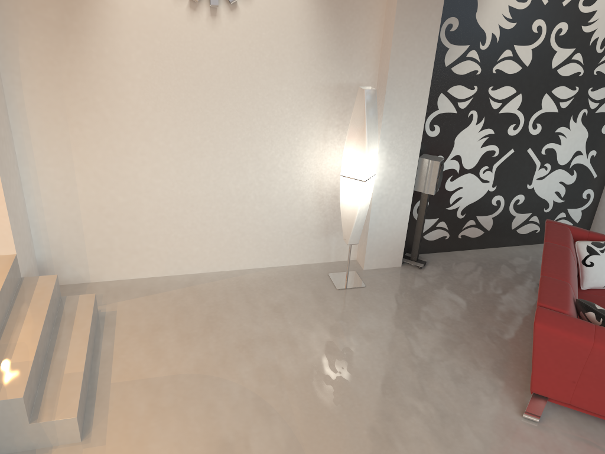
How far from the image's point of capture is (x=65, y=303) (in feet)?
13.1

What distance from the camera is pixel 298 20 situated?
410 centimetres

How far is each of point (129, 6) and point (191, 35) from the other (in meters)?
0.47

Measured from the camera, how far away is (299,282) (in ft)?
15.8

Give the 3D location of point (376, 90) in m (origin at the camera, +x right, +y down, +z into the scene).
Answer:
(0.64, -1.18, 4.52)

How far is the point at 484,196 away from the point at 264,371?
298 centimetres

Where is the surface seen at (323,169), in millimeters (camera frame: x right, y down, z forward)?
(190, -515, 4734)

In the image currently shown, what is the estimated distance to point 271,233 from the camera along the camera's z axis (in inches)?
192

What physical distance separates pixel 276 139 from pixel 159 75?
42.1 inches

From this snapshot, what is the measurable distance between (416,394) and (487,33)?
10.2 feet

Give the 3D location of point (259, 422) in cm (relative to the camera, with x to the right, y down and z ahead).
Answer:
(-27, 124, 331)

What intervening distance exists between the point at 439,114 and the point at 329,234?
59.5 inches

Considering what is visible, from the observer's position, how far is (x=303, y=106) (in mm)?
4424

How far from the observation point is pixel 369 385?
367cm

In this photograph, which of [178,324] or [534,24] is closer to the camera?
[178,324]

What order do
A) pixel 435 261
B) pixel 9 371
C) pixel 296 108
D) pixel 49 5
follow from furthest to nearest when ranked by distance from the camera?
pixel 435 261
pixel 296 108
pixel 49 5
pixel 9 371

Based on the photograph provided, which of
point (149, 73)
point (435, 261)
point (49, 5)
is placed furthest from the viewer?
point (435, 261)

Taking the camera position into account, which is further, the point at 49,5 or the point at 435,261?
the point at 435,261

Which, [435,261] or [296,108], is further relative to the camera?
[435,261]

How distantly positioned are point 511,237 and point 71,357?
4444 mm

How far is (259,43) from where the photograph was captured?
13.5 ft

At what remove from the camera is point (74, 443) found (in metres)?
3.10

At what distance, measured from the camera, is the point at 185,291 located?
4596 millimetres
